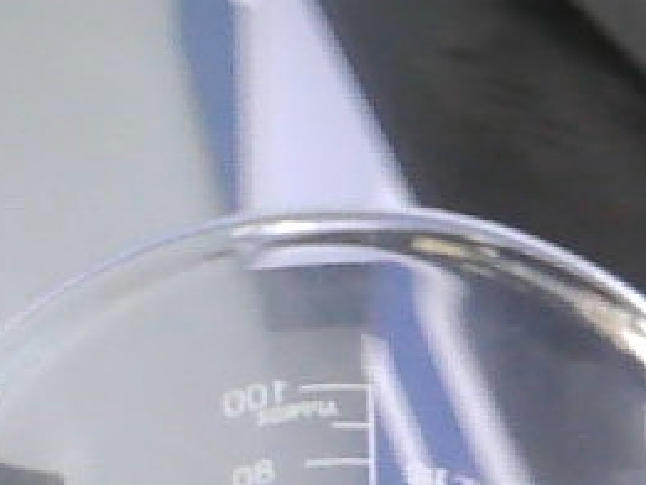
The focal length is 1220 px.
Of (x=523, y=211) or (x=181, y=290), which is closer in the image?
(x=181, y=290)

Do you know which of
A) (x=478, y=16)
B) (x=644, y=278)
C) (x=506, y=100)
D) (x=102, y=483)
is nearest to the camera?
(x=102, y=483)

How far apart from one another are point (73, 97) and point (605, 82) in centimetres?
162.8

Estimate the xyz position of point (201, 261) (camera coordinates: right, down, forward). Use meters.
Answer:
(-0.013, 0.002, 0.126)

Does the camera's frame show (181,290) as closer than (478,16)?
Yes

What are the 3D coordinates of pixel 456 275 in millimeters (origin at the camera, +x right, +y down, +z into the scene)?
(13, 3, 123)

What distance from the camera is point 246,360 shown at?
12.9 cm

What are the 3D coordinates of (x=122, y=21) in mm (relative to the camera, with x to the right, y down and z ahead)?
(-421, -467, 2575)

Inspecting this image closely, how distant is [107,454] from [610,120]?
2.324 feet

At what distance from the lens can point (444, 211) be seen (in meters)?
0.630

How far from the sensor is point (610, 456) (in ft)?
0.376

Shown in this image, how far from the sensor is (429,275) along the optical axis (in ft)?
0.408

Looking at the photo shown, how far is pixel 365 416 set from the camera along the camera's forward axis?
14.1 centimetres

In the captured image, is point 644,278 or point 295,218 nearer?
point 295,218

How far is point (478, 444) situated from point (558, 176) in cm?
62.3

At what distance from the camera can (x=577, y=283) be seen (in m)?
0.119

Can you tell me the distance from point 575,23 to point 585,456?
81.6 cm

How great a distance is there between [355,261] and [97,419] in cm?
3.0

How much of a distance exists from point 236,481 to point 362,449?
0.058 feet

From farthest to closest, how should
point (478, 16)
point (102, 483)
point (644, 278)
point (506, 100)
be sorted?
point (478, 16), point (506, 100), point (644, 278), point (102, 483)

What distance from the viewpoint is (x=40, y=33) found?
2.515 metres

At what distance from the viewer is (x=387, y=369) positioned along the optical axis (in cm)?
13.5

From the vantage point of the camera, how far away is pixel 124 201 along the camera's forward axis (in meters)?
2.034
